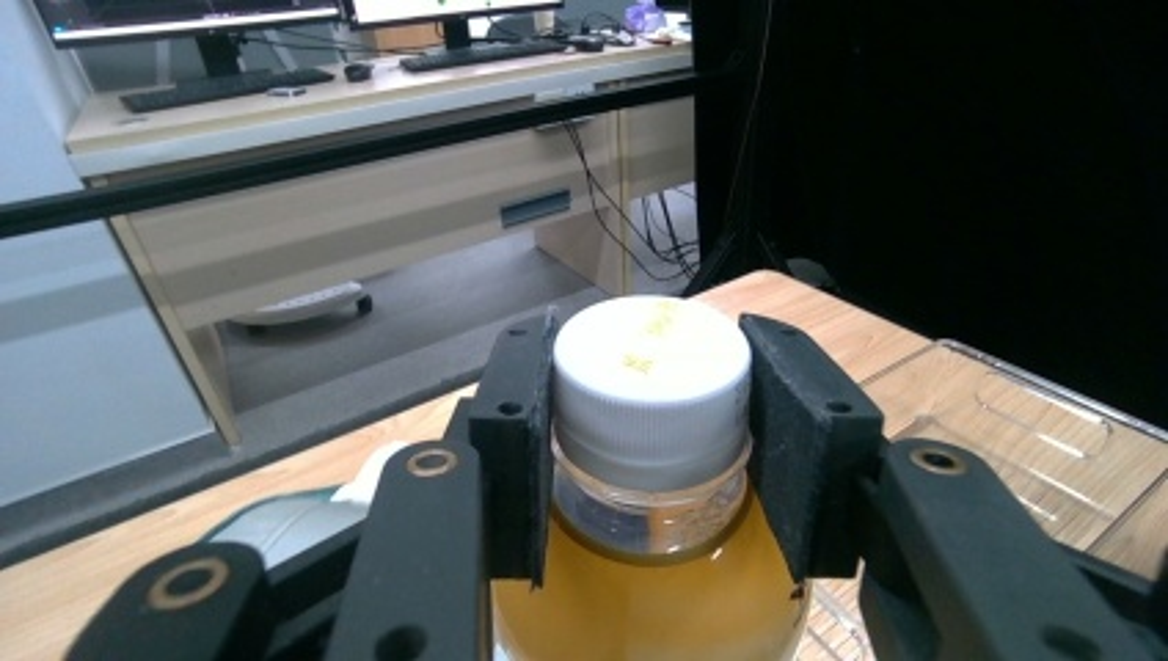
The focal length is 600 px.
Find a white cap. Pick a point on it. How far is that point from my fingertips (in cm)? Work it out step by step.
Where the fingertips would meet: pixel (639, 364), depth ≈ 11.2 cm
White cap: pixel (651, 384), depth ≈ 8.0 cm
Ahead = object depth - fingertip depth = 8.0 - 11.2 = -3.2 cm
Right of the fingertips ≈ -0.1 cm
Down from the fingertips ≈ 0.1 cm
Distance = sqrt(ahead^2 + right^2 + down^2) = sqrt((-3.2)^2 + (-0.1)^2 + 0.1^2) = 3.2 cm
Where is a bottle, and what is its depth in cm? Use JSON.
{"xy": [668, 576], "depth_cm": 8.0}
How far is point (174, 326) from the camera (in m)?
1.273
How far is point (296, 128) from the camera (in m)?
1.194
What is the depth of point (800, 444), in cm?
7.5
